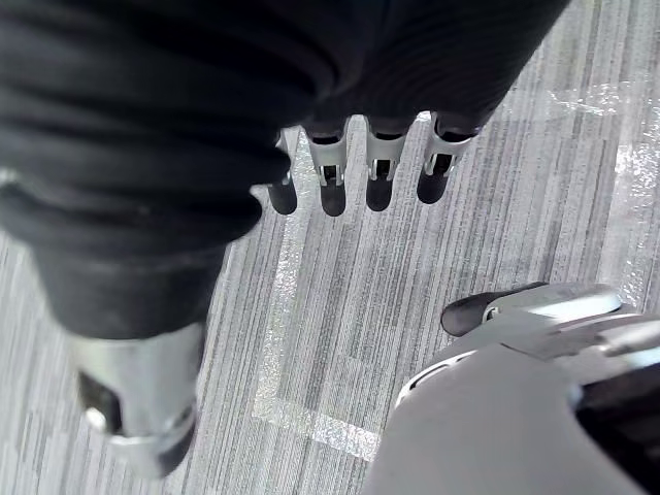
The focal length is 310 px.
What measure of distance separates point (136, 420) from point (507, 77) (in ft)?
0.38

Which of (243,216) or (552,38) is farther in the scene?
(552,38)

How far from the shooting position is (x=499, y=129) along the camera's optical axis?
0.51 metres

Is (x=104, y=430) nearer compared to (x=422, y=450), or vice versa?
(x=104, y=430)

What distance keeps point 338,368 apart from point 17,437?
1.07 m

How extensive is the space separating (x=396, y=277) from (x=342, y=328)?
135 mm

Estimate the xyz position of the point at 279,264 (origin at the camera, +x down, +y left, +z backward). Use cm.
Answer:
(1.0, 8.4, -62.5)

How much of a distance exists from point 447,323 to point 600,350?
1.313 ft

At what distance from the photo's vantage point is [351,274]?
0.57m

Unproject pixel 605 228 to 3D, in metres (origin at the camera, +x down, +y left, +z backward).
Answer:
(-0.046, -0.420, -0.457)

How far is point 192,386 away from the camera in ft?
0.25

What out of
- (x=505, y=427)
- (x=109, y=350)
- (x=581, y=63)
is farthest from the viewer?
(x=581, y=63)

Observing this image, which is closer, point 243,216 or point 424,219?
point 243,216

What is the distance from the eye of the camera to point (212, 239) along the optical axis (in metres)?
0.06

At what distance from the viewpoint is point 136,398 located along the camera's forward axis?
0.219ft

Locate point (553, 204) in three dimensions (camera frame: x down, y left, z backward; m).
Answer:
(-0.085, -0.357, -0.480)

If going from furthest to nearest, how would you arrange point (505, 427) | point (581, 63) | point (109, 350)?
point (581, 63)
point (505, 427)
point (109, 350)

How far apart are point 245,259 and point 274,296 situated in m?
0.10

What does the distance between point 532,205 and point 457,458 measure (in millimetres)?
505

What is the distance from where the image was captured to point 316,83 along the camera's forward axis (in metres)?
0.06

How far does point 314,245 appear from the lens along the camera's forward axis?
60.3cm

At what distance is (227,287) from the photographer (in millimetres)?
665

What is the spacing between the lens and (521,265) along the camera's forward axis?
489 mm
